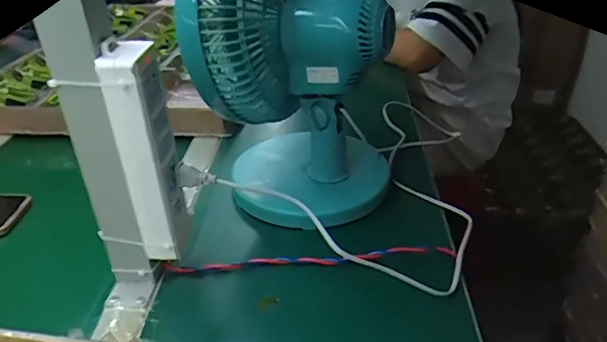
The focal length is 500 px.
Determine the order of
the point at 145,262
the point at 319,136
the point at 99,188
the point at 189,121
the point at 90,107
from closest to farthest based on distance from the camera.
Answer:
the point at 90,107
the point at 99,188
the point at 145,262
the point at 319,136
the point at 189,121

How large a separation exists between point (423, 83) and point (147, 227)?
3.048ft

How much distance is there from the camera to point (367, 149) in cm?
63.7

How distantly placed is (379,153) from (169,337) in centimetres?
35.0

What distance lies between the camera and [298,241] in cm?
55.0

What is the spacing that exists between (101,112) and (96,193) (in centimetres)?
8.5

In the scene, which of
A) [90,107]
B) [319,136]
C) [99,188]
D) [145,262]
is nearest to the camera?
[90,107]

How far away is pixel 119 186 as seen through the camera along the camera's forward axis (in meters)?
0.428

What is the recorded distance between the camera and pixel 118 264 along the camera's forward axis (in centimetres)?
48.5

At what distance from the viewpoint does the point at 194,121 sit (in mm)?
755

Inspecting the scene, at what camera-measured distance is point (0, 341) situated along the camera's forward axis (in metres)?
0.323

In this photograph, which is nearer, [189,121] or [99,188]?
[99,188]

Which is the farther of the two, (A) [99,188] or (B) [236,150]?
(B) [236,150]

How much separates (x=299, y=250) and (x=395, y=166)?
24.5 centimetres

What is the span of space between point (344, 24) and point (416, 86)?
0.806 m

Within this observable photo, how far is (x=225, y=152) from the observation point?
0.762 meters

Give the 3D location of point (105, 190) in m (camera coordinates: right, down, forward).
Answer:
(-0.173, 0.017, 0.433)

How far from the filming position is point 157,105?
0.414 metres

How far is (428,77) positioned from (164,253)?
88.6 centimetres

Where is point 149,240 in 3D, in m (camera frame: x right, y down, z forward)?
(-0.142, 0.064, 0.457)

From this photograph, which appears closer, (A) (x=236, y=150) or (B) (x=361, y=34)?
(B) (x=361, y=34)

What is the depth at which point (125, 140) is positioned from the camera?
40.1cm

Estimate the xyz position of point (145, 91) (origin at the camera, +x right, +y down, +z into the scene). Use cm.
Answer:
(-12.3, -6.2, 38.5)
